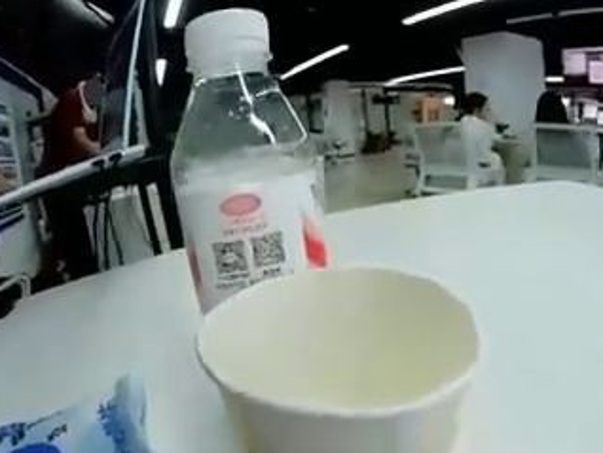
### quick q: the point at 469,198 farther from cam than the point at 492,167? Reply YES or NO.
NO

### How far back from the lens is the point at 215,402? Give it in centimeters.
19.3

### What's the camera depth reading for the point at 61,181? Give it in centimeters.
45.9

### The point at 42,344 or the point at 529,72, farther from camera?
point at 529,72

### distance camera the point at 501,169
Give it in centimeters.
264.4

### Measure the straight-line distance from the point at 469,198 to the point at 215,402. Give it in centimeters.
56.3

